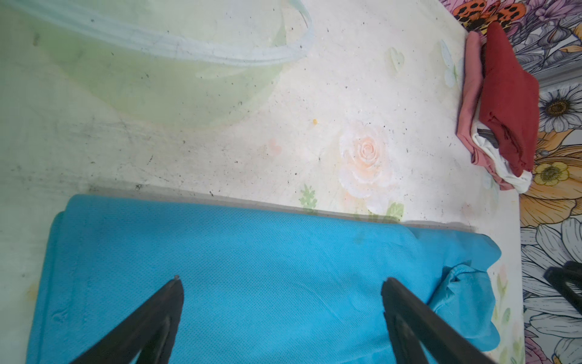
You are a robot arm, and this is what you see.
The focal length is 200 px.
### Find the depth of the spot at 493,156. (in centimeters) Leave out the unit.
40.5

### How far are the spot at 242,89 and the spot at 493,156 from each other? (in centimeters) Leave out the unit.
50.5

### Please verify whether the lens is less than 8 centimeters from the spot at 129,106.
no

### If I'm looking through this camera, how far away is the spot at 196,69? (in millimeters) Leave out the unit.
172

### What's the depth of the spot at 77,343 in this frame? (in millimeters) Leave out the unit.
124

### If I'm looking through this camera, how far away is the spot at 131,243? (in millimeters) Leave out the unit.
135

